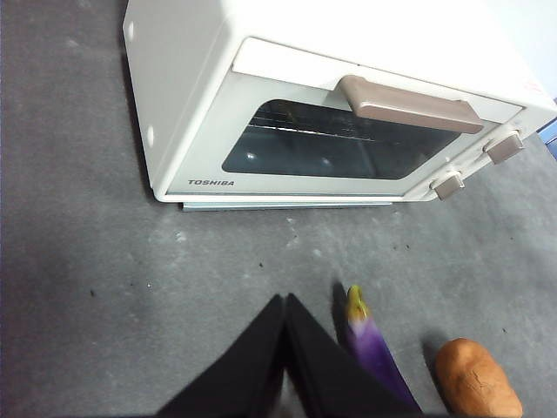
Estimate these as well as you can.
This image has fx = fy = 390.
farther from lens, the eggplant or the point at (35,357)	the eggplant
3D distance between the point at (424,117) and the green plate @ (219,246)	green plate not found
